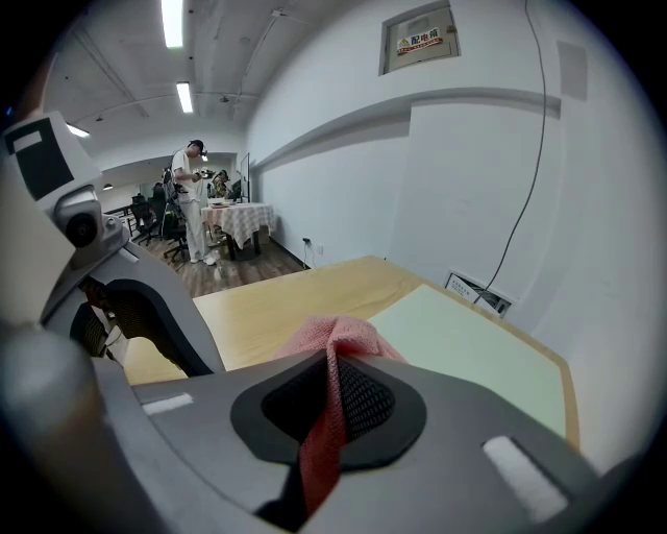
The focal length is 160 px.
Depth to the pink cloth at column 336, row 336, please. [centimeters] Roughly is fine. About 11cm from the camera.
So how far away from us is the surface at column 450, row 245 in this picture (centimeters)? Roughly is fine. Looks like 58cm.
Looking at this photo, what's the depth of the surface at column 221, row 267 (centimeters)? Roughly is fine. Looks like 186cm.
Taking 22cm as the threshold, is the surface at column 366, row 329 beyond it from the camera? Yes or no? no
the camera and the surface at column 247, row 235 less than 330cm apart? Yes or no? yes
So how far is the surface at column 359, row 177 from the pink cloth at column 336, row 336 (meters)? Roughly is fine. Looks like 1.16m.
